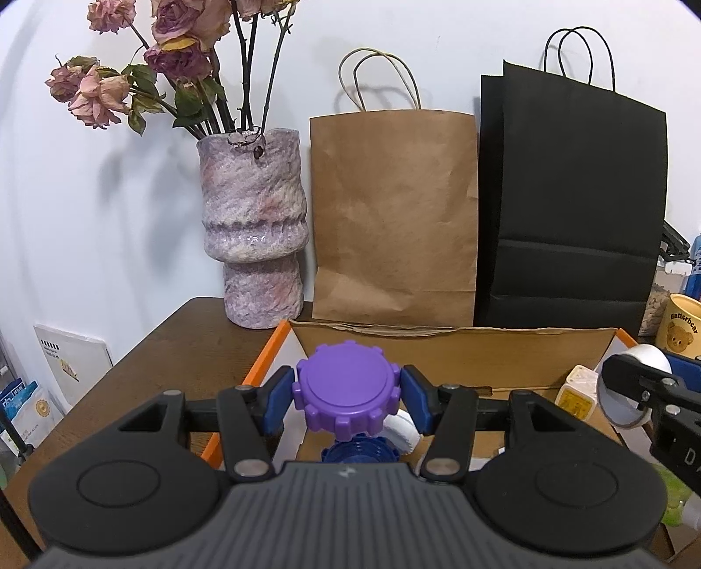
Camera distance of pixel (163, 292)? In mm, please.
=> About 550 millimeters
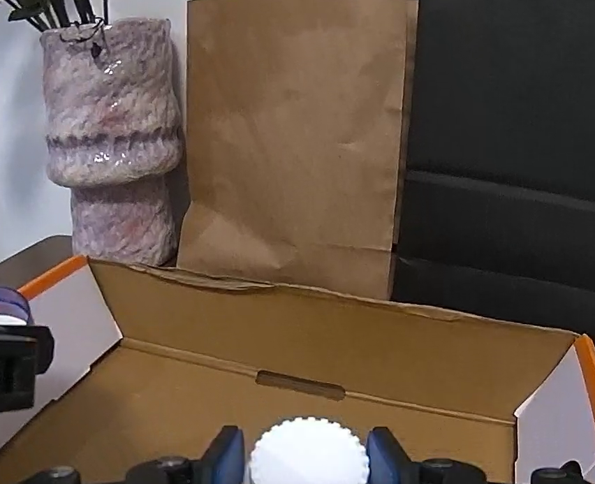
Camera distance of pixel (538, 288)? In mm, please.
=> About 345 millimeters
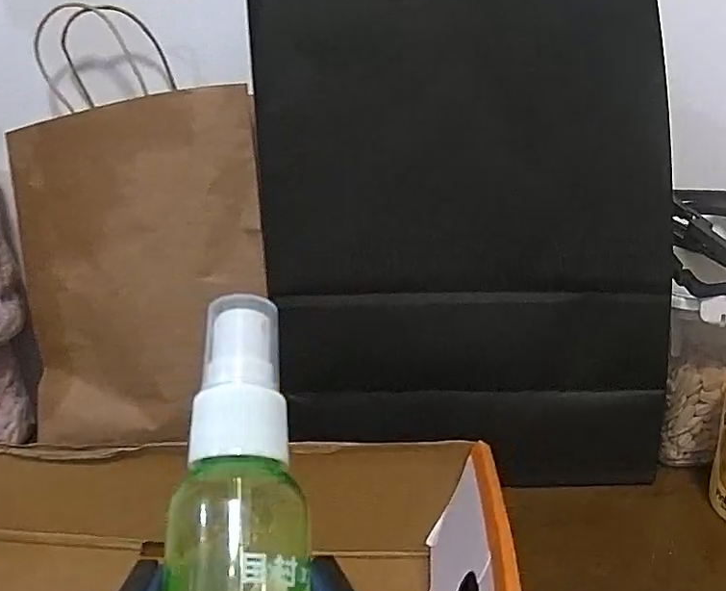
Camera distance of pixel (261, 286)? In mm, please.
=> About 494 millimeters
